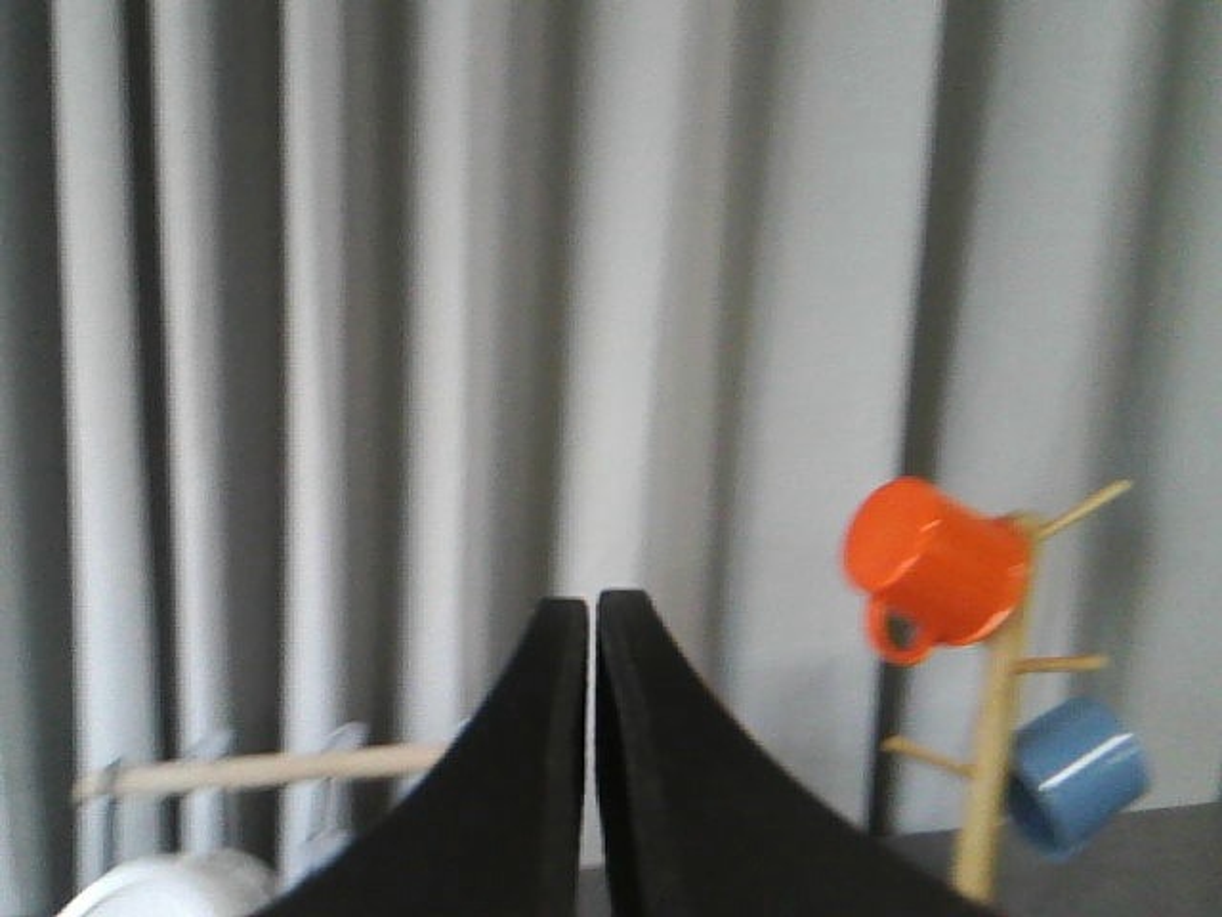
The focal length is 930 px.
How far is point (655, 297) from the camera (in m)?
0.598
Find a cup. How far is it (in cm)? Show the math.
Position in the image: (944, 568)
Edges: (908, 479), (968, 642)
Apparent size = sqrt((968 - 908)^2 + (642 - 479)^2) = 174 px
Actual size ≈ 9.2 cm
Depth = focal length * actual size / apparent size = 930 * 9.2 / 174 = 49.2 cm
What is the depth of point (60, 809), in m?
0.623
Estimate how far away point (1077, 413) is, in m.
0.663
